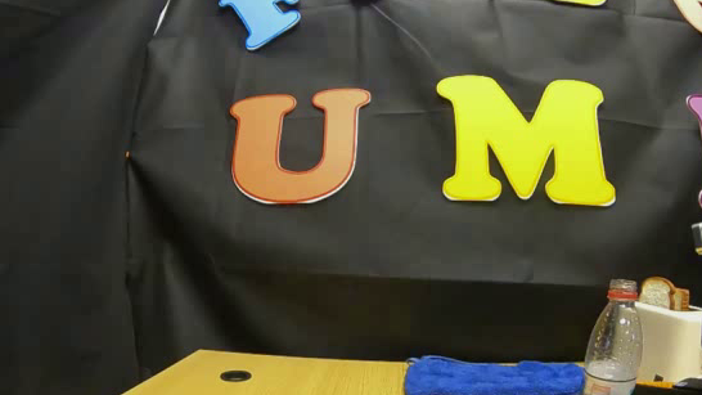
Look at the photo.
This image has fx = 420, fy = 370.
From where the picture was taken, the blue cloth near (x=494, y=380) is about 53.5 cm away.
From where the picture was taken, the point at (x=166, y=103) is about 91.1 cm away.
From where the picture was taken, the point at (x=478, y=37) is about 83.5 cm away.
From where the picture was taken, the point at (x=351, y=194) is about 80.1 cm away.
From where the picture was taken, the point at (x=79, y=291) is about 66.7 cm away.
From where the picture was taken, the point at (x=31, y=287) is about 57.3 cm away.
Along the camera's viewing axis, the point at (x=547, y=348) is 65.8 cm out.
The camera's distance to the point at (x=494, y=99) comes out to 79.0 cm.
